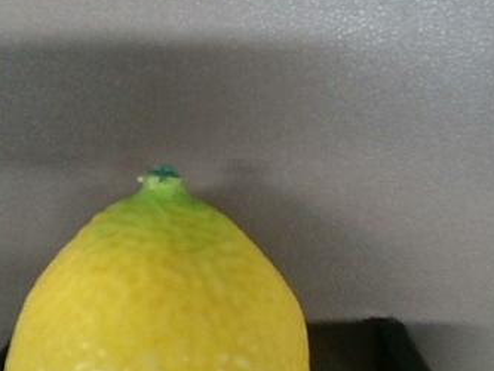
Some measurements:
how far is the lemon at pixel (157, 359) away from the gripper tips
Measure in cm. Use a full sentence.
The lemon at pixel (157, 359) sits 7.7 cm from the gripper's fingertips.
